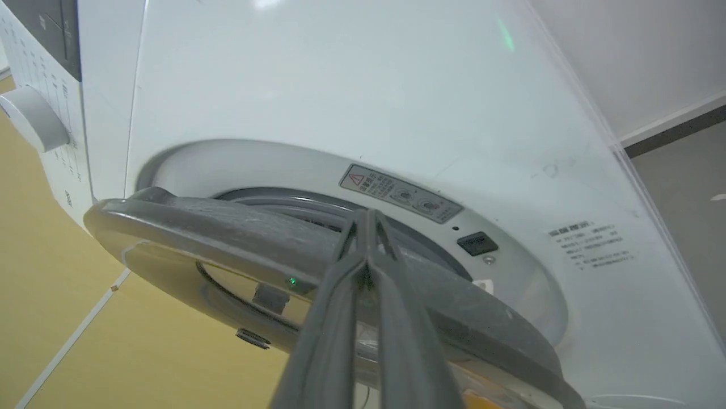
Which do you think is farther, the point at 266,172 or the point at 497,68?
the point at 266,172

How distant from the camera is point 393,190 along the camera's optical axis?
19.7 centimetres

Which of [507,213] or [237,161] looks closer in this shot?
[507,213]

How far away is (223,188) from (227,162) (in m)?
0.037

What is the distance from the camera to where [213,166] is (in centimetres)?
23.9

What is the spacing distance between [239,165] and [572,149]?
222 mm

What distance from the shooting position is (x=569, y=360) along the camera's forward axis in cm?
27.9

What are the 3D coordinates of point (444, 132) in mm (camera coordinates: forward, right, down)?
(133, 40, -33)

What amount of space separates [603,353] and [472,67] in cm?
31.0

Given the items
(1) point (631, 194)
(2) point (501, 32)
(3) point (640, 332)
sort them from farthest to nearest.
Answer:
(3) point (640, 332) → (1) point (631, 194) → (2) point (501, 32)

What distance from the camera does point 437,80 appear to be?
120mm

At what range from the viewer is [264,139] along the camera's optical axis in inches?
6.98

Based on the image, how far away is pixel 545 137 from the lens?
123mm

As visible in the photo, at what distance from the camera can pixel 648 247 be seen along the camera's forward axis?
153 mm

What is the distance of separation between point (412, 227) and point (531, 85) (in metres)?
0.133

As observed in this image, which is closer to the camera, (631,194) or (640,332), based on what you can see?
(631,194)

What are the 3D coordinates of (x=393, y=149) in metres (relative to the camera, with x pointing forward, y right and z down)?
(0.148, 0.017, -0.027)

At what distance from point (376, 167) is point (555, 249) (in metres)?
0.123

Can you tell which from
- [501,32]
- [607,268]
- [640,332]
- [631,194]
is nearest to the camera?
[501,32]

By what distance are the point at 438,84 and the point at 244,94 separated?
0.109m

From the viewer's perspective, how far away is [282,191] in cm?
23.8

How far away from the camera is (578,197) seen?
139mm

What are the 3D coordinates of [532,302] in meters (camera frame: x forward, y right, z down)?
(0.242, 0.151, 0.090)
